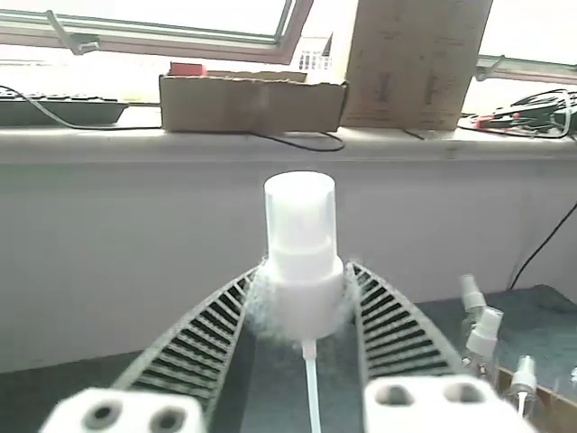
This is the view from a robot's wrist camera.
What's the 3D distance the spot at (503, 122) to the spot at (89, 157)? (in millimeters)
591 millimeters
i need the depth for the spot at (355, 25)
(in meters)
0.502 meters
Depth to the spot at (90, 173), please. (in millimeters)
415 millimeters
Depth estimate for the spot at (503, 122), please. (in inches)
25.3 inches
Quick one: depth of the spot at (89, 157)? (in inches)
16.1 inches
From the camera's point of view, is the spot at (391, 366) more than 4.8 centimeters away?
yes
